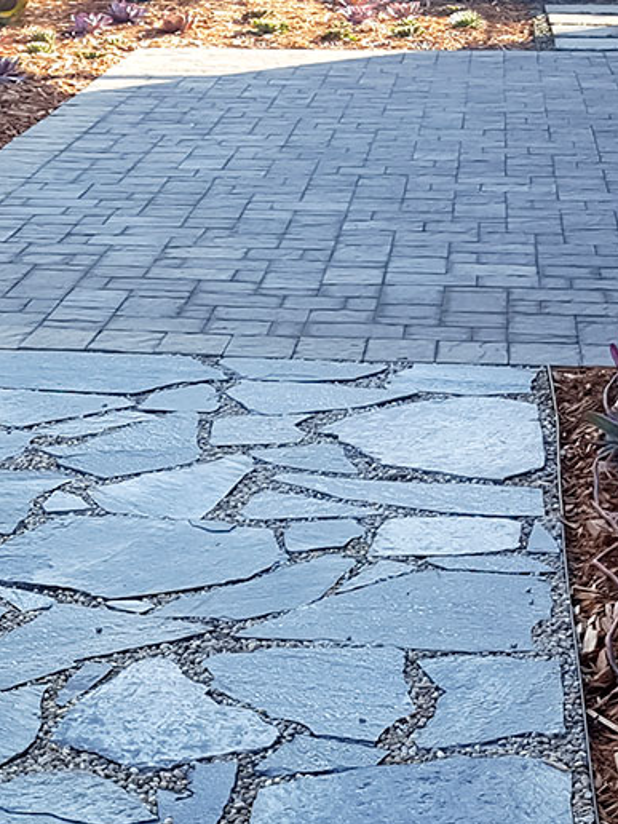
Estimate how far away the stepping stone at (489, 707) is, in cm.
308.0
